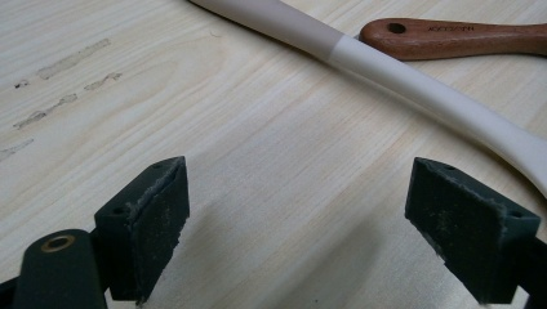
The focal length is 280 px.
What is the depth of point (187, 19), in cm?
16.3
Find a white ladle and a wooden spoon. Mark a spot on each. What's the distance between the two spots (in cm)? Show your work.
White ladle: at (413, 84), depth ≈ 12.6 cm
Wooden spoon: at (465, 39), depth ≈ 14.4 cm
Offset in the image plane ≈ 4.6 cm
Depth offset = 14.4 - 12.6 = 1.8 cm
Straight-line distance = √(offset in the image plane² + depth offset²) = √(4.6² + 1.8²) = 4.9 cm
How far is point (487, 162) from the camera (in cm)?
12.6
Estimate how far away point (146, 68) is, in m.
0.145
